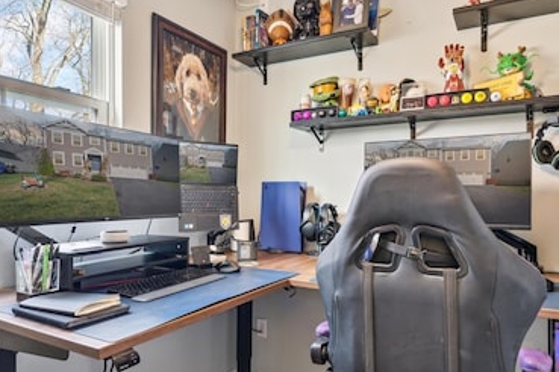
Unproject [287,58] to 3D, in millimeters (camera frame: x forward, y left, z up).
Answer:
(2522, -54, 834)

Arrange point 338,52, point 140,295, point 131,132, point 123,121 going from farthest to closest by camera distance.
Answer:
point 338,52, point 123,121, point 131,132, point 140,295

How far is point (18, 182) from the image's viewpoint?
127 cm

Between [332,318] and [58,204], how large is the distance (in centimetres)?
105

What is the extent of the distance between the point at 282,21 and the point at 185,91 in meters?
0.74

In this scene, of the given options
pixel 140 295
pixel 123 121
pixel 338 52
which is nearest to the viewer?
pixel 140 295

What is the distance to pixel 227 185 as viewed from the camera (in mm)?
2085

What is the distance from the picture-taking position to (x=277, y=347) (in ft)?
7.91

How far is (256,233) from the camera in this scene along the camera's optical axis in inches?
102

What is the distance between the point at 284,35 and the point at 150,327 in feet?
6.35

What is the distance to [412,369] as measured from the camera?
95 centimetres

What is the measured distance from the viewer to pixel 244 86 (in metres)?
2.72

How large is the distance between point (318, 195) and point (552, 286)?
130 cm

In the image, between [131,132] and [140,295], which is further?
[131,132]

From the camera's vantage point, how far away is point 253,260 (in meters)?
2.04

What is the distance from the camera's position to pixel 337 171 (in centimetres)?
235

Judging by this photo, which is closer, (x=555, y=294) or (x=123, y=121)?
(x=555, y=294)

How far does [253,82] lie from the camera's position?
2684 mm

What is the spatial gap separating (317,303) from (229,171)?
98 cm

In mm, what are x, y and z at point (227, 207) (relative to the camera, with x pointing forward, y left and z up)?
(2073, 280, -127)

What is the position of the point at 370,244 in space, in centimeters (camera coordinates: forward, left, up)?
(104, -26, -17)

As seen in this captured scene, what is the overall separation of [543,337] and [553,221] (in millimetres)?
564

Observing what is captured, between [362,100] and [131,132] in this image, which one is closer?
[131,132]
